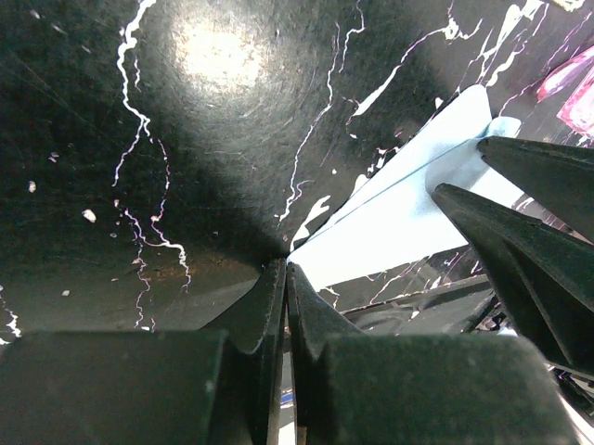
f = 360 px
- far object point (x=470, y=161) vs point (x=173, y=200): Point (x=470, y=161)
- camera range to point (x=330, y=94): 11 centimetres
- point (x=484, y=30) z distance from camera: 12 centimetres
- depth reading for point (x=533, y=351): 3 centimetres
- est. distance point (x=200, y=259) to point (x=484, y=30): 12 centimetres
